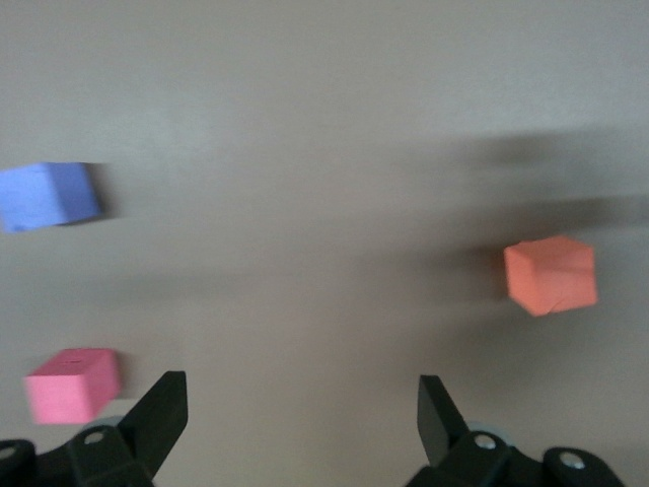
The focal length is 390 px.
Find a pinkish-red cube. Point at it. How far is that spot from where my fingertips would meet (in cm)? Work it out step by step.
Where the fingertips would meet: pixel (303, 396), depth: about 16.4 cm
Pinkish-red cube: pixel (72, 384), depth: about 42.0 cm
Ahead = object depth - fingertip depth = 42.0 - 16.4 = 25.6 cm
Right of the fingertips: about -26.5 cm
Down from the fingertips: about 8.5 cm
Straight-line distance = sqrt(ahead^2 + right^2 + down^2) = sqrt(25.6^2 + (-26.5)^2 + 8.5^2) = 37.8 cm
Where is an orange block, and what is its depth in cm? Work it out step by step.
Position in the image: (551, 275)
Edges: (542, 239), (557, 311)
Size in pixels = sqrt((557 - 542)^2 + (311 - 239)^2) = 74 px
Real size: about 7.8 cm
Depth = focal length * real size / size in pixels = 390 * 7.8 / 74 = 41.1 cm
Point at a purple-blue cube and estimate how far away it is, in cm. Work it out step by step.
Position in the image: (49, 196)
Edges: (42, 162), (52, 225)
Size in pixels = sqrt((52 - 42)^2 + (225 - 162)^2) = 64 px
Real size: about 6.0 cm
Depth = focal length * real size / size in pixels = 390 * 6.0 / 64 = 36.6 cm
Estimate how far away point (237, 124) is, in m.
0.412
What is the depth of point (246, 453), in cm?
50.3
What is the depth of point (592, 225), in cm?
43.0
